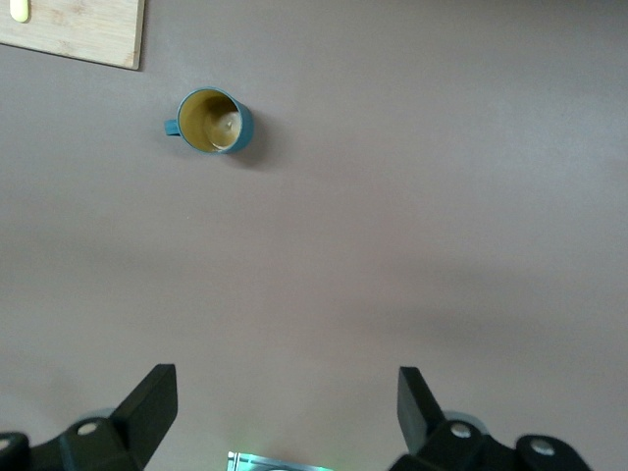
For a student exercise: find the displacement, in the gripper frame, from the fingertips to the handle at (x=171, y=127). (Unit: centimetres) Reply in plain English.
You'd move 17.9 cm left, 16.6 cm up and 36.3 cm forward.
